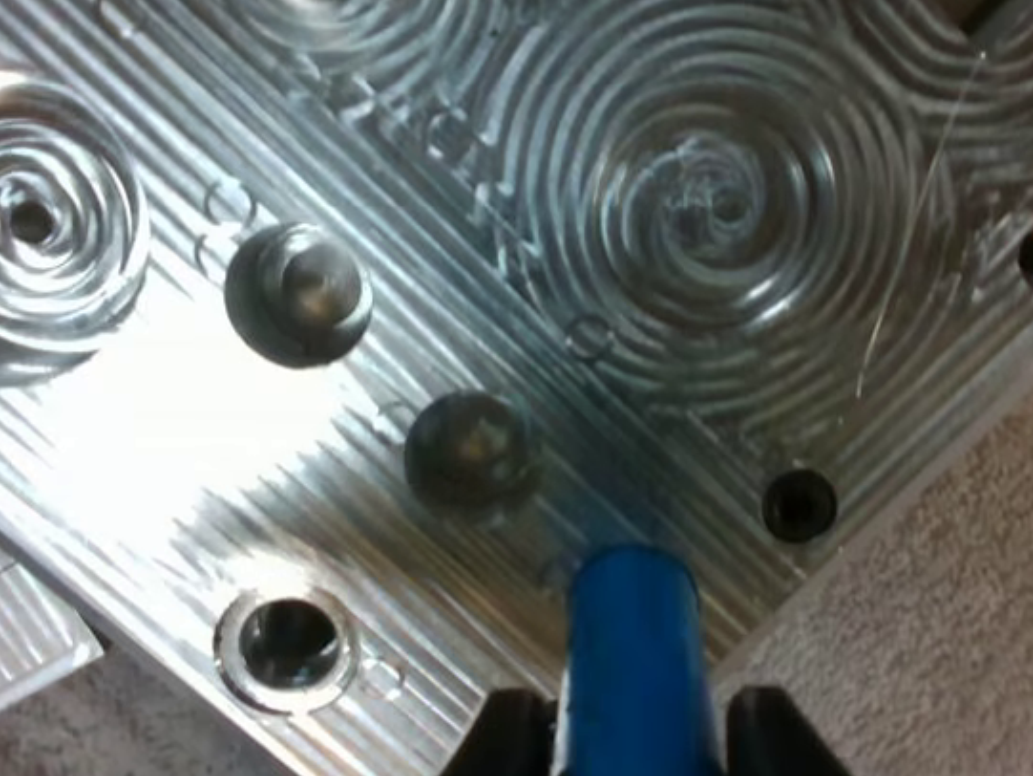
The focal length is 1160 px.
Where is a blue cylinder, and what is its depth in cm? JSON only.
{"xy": [644, 775], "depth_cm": 9.9}
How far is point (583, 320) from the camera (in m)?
0.153
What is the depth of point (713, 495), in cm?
16.0
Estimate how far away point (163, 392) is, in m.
0.152
